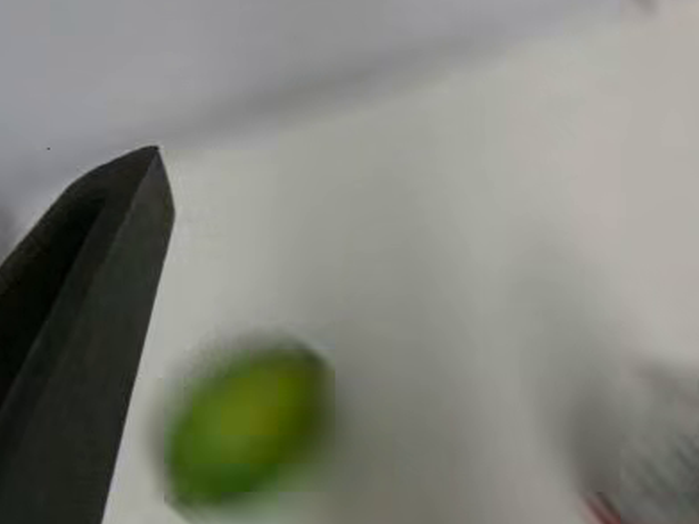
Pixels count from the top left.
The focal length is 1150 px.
**Question:** Which is the far one, point (x=164, y=325) or the red can at (x=696, y=515)?
**Answer:** point (x=164, y=325)

**Question:** Which is the far one, point (x=8, y=72) or point (x=368, y=394)?
**Answer:** point (x=8, y=72)

**Question:** Is point (x=394, y=241) in excess of 1m from the lens? Answer yes or no.
**Answer:** no

**Question:** What's the range from the camera to point (x=409, y=319)? Answer in metres.
**Answer:** 0.579m

**Question:** how far away is point (x=393, y=188) from the camera in this shot
Answer in metres.
**Answer:** 0.632m

**Question:** Depth estimate for point (x=184, y=376), please. Answer in metres.
**Answer:** 0.608m

**Question:** Length of the straight line joining the red can at (x=696, y=515) and point (x=409, y=319)? Answer in metres.
**Answer:** 0.254m

